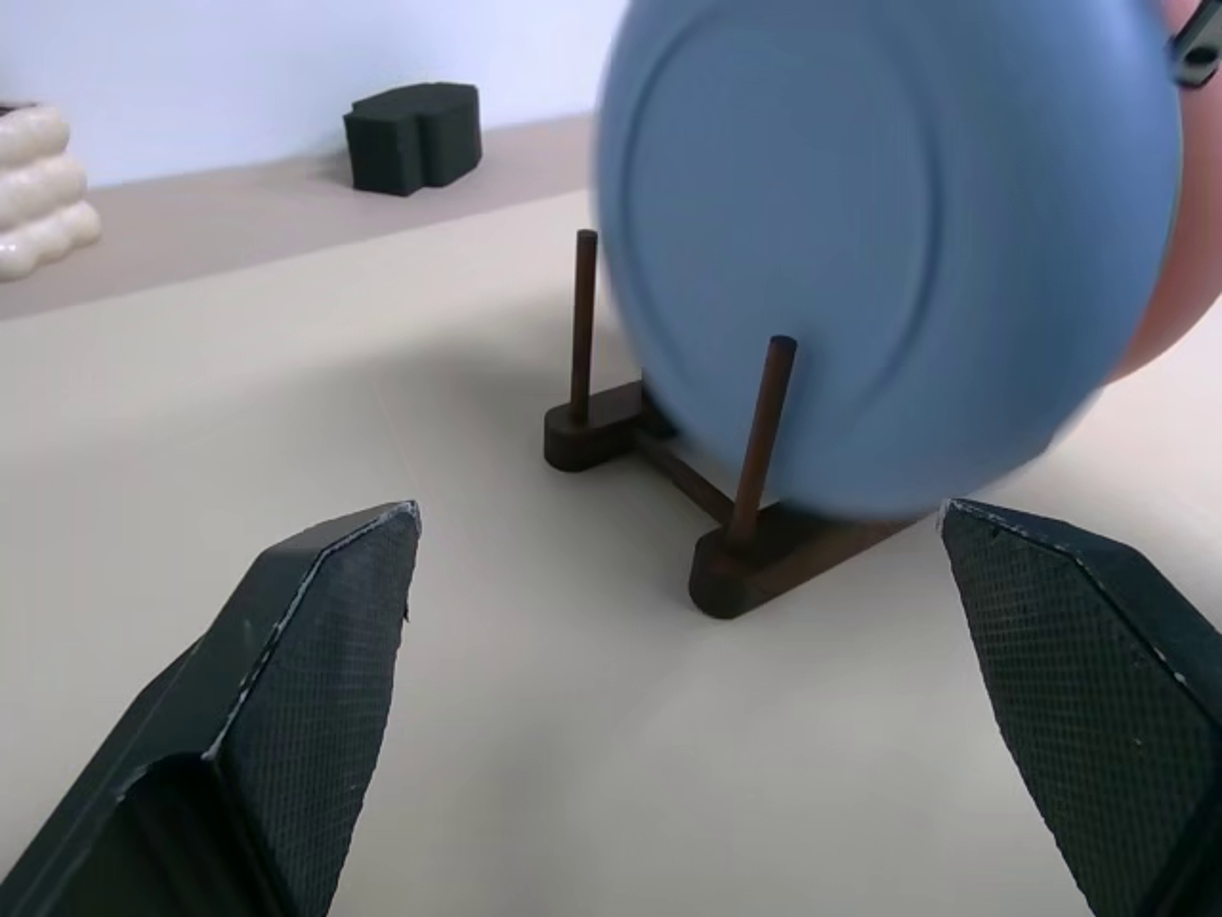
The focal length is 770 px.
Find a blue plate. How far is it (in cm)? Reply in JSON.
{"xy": [900, 247], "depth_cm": 19.0}
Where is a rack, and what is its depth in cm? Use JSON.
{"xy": [755, 543], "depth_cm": 25.3}
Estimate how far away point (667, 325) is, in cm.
26.9
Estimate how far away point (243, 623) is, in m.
0.07
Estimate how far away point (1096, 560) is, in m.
0.07
